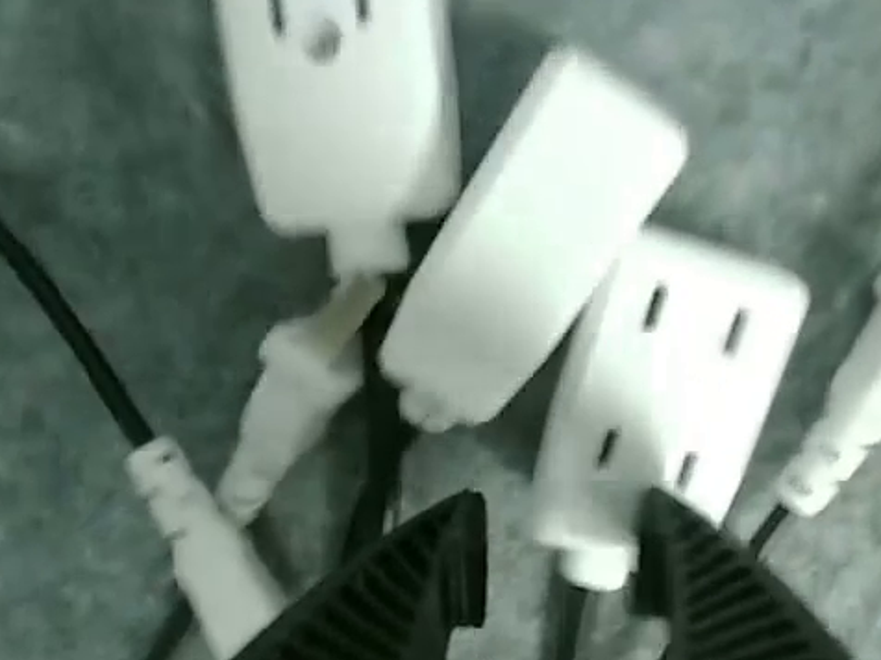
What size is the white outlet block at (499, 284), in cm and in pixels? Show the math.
Real span ≈ 5.9 cm
Edges: (411, 417), (630, 88)
Apparent span = √((630 - 411)² + (417 - 88)²) = 395 px
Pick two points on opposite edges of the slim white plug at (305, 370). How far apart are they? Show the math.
Real span ≈ 4.2 cm
Edges: (220, 480), (378, 279)
Apparent span = √((378 - 220)² + (480 - 279)²) = 256 px
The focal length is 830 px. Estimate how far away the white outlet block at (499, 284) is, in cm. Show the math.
Depth = focal length × real span / apparent span = 830 × 5.9 / 395 = 12.4 cm
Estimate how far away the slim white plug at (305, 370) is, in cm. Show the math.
Depth = focal length × real span / apparent span = 830 × 4.2 / 256 = 13.6 cm
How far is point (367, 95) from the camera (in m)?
0.117
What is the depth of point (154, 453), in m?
0.132
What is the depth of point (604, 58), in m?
0.131
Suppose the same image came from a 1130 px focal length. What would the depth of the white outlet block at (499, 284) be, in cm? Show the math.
Depth = focal length × real span / apparent span = 1130 × 5.9 / 395 = 16.9 cm
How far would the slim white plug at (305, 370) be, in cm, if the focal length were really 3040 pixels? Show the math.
Depth = focal length × real span / apparent span = 3040 × 4.2 / 256 = 49.9 cm
